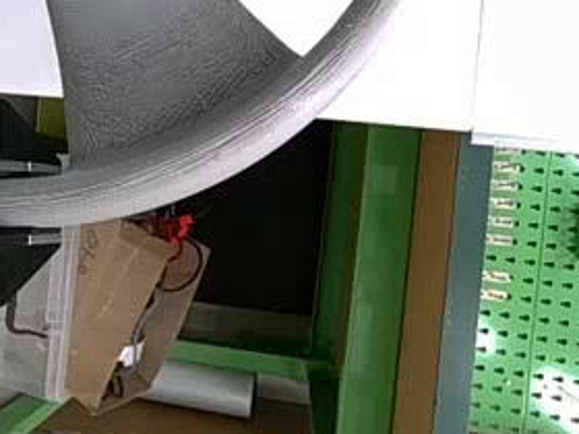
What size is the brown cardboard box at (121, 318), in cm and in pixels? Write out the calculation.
Physical span ~ 29.9 cm
Edges: (93, 412), (148, 234)
Span in pixels = sqrt((148 - 93)**2 + (412 - 234)**2) = 186 px
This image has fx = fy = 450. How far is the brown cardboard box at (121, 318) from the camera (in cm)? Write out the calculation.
Depth = focal length * physical span / span in pixels = 450 * 29.9 / 186 = 72.3 cm
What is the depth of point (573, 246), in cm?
117.3
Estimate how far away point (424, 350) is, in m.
0.45
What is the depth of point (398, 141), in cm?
51.1
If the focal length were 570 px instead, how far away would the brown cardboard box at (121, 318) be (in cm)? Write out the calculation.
Depth = focal length * physical span / span in pixels = 570 * 29.9 / 186 = 91.6 cm
